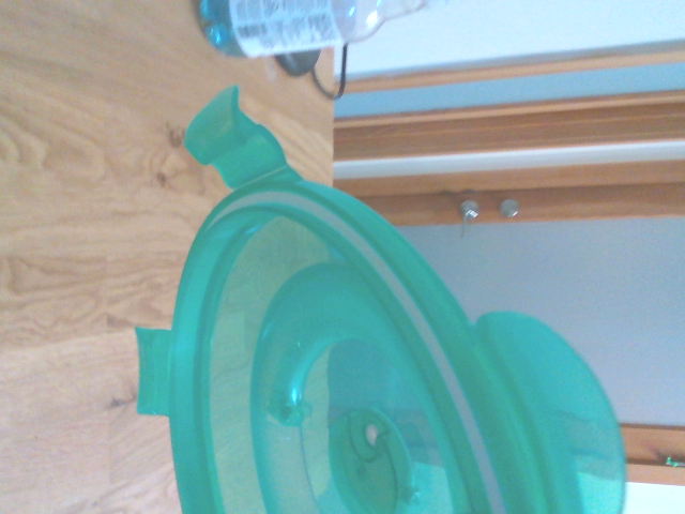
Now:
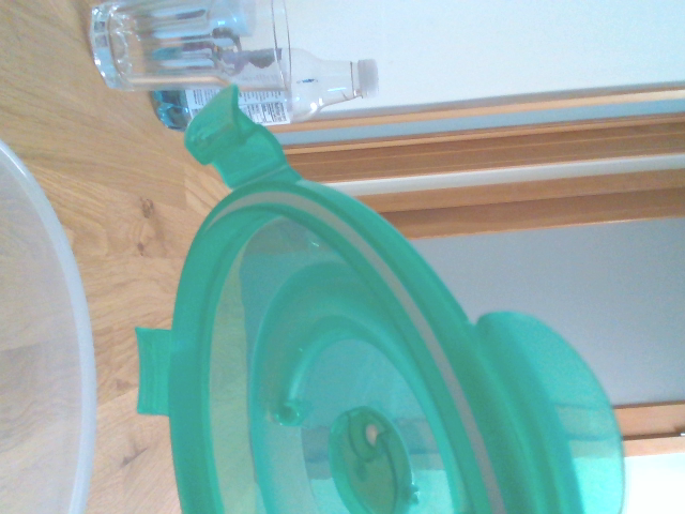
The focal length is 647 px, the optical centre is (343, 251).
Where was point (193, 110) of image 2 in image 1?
[237, 29]
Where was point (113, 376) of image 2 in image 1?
[103, 310]
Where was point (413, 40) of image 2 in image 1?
out of view
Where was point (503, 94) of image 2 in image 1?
[670, 34]
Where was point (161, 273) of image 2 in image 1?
[193, 211]
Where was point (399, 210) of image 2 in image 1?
[561, 182]
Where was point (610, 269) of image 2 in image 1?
out of view
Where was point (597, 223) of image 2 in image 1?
out of view
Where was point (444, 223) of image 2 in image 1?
[614, 198]
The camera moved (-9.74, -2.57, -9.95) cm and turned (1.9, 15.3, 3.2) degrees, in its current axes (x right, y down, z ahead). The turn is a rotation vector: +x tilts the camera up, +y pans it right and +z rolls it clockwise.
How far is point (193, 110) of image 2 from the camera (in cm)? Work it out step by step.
Same point in image 1: (237, 29)
Lens distortion: small
With the camera's turn undone = (237, 29) rotated by (-1.9, -15.3, -3.2) degrees = (36, 46)
Shift in x = 36 - 193 = -157 px
Pixels from centre = 36 - 343 = -307 px
Depth = (focal length * move right - pixels from centre * move ahead) / shift = (647 * (-9.74) - (-307) * (-9.95)) / (-157) = (-6301.78 - 3054.65) / (-157) = -9356.43 / (-157) = 59.6 cm
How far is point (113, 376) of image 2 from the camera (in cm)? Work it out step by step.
Same point in image 1: (103, 310)
Lens distortion: small
With the camera's turn undone = (103, 310) rotated by (-1.9, -15.3, -3.2) degrees = (-117, 363)
Shift in x = -117 - 113 = -230 px
Pixels from centre = -117 - 343 = -460 px
Depth = (focal length * move right - pixels from centre * move ahead) / shift = (647 * (-9.74) - (-460) * (-9.95)) / (-230) = (-6301.78 - 4577) / (-230) = -10878.78 / (-230) = 47.3 cm
